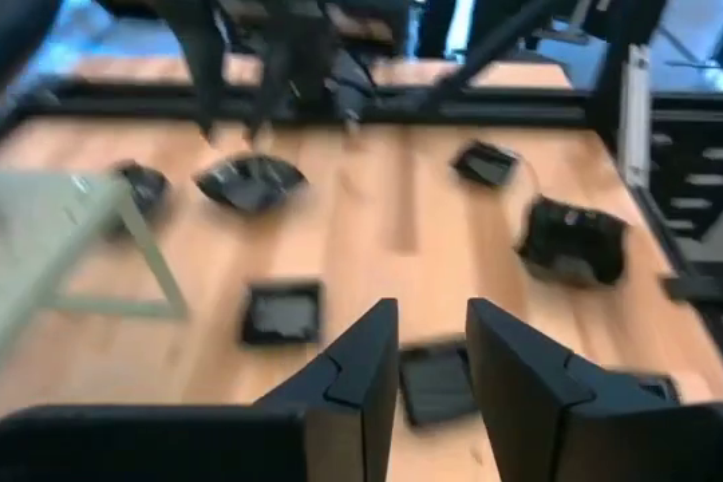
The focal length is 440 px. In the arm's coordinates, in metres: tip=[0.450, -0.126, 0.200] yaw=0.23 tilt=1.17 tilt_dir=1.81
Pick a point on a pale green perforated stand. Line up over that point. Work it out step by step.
Pale green perforated stand: pixel (46, 212)
Spot straight below the gripper: below the image
Gap right in the image ≈ -0.202 m
Gap up in the image ≈ 0.117 m
Image right, in the arm's axes = (cos(yaw), sin(yaw)) = (cos(0.23), sin(0.23)) = (0.974, 0.228)
Image up, in the arm's axes = (-sin(yaw), cos(yaw)) = (-0.228, 0.974)
Move = gap right × image right + gap up × image up = -0.202 × (0.974, 0.228) + 0.117 × (-0.228, 0.974) = (-0.223, 0.068) m
New position = tip + move = (0.450, -0.126) + (-0.223, 0.068) = (0.227, -0.058) m
Distance to move = √((-0.223)² + 0.068²) = 0.233 m
Lined up to begin with (within 0.02 m)? 0.233 ≥ 0.02, so no
